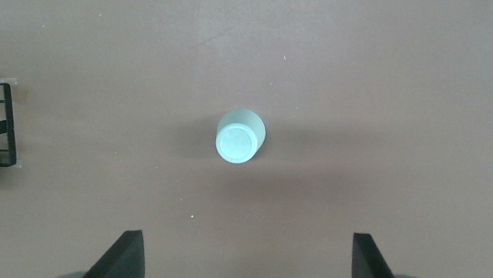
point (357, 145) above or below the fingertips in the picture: above
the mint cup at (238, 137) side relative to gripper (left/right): left
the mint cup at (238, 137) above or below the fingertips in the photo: above
